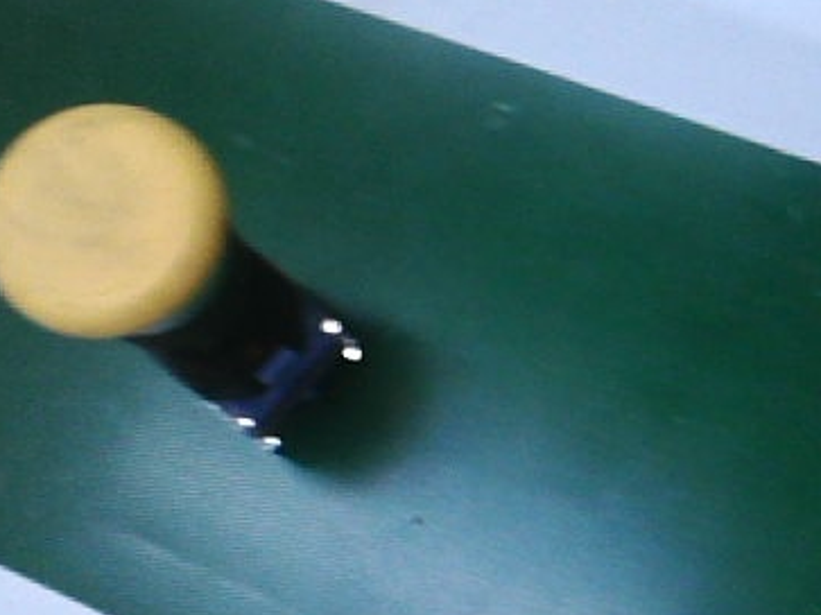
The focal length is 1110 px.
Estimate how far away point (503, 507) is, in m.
0.230
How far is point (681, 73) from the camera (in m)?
0.327
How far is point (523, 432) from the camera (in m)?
0.233
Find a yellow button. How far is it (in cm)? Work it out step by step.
Position in the image: (105, 204)
Opposite edges: (102, 105), (102, 335)
Apparent size = 335 - 105 = 230 px
Physical size ≈ 3.5 cm
Depth = focal length · physical size / apparent size = 1110 · 3.5 / 230 = 16.9 cm
